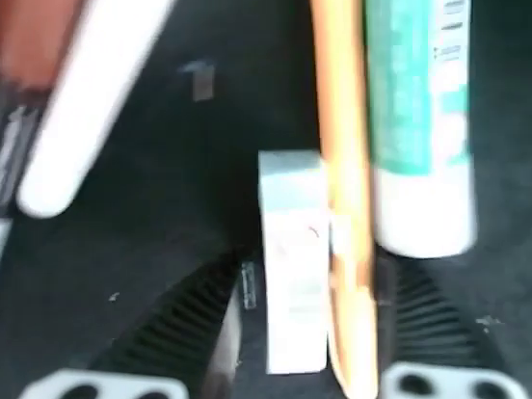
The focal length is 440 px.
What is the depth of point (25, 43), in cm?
10.2
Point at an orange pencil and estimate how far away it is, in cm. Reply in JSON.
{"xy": [342, 146], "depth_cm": 11.5}
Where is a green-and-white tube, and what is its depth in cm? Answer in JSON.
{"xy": [419, 97], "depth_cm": 10.3}
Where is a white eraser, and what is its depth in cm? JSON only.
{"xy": [294, 261], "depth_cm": 12.0}
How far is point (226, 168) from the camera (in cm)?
12.4
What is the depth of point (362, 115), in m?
0.113
